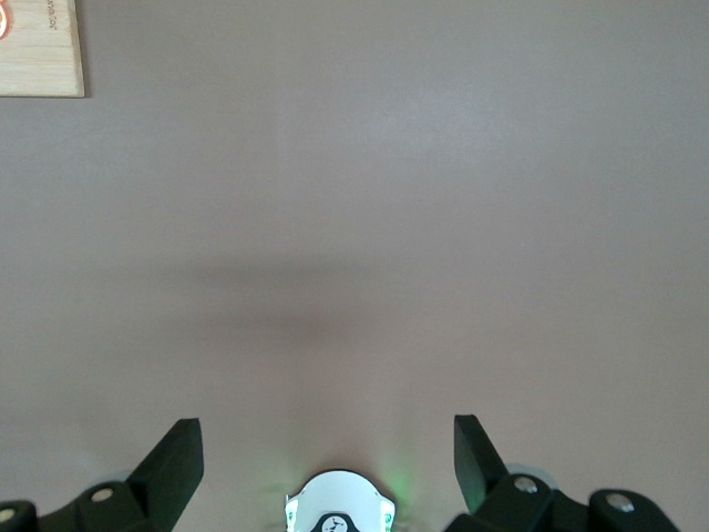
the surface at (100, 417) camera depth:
725 millimetres
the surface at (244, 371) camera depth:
701 millimetres
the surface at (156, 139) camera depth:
630 millimetres
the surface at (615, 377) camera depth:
684 millimetres
